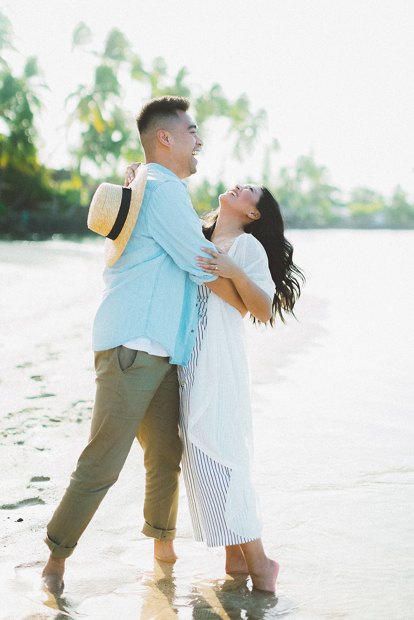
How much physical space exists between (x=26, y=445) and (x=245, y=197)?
215cm

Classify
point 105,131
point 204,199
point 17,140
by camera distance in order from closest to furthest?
point 17,140 < point 105,131 < point 204,199

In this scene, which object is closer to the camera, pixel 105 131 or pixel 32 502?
pixel 32 502

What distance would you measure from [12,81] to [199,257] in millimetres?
31979

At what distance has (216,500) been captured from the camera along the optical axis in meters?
2.46

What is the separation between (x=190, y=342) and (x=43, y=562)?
1.13m

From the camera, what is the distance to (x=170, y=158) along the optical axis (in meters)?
2.57

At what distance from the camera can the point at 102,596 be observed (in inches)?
94.9

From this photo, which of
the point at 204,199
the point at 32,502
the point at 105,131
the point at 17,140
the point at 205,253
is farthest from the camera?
the point at 204,199

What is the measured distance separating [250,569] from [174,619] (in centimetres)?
38

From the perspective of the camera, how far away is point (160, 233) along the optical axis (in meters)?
2.33

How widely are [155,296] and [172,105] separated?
33.0 inches

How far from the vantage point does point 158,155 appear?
8.45ft

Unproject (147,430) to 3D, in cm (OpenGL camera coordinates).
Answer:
(-25, -51, -261)

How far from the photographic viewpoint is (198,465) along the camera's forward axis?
8.13 ft

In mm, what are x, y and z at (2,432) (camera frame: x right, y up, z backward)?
(-1337, -804, -4055)

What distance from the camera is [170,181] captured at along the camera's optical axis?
2377 mm

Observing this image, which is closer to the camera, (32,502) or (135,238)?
(135,238)

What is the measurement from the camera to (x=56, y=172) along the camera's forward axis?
3753cm

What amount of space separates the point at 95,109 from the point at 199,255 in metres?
37.4

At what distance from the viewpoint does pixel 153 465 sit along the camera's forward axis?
2.63 meters

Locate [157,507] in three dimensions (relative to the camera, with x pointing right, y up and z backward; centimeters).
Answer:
(-21, -85, -266)
